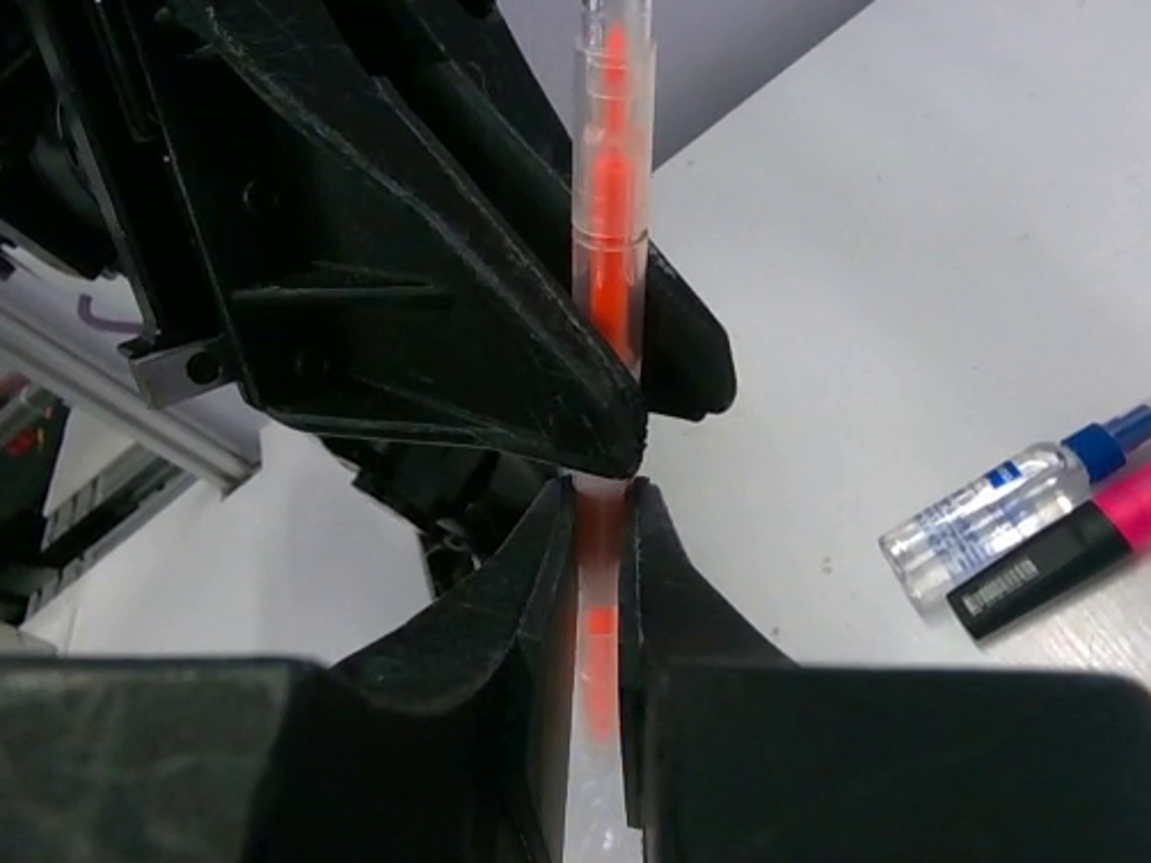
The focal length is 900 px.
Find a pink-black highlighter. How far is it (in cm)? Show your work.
Location: (1149, 504)
Edge pixels: (1058, 521), (1089, 577)
Size in pixels = √((1089 − 1058)² + (577 − 521)²) = 64 px
Real size ≈ 2.5 cm
Distance = focal length × real size ÷ size in pixels = 900 × 2.5 ÷ 64 = 35.2 cm
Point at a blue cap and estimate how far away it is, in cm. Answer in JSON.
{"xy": [1104, 447], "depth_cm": 37.3}
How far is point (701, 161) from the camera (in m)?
0.69
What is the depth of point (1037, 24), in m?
0.58
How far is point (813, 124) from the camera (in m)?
0.64
